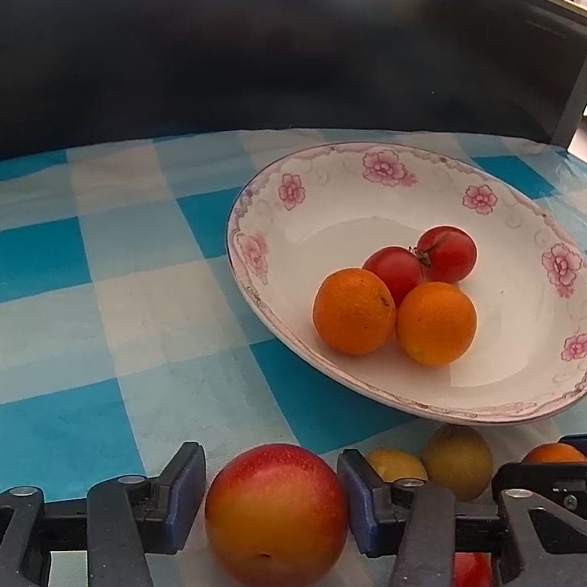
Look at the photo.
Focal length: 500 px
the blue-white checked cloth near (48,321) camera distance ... 20 centimetres
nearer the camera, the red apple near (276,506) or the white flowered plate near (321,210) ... The red apple
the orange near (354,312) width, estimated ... 3 centimetres
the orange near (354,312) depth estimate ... 18 centimetres
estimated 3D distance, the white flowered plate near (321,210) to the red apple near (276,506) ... 18 centimetres
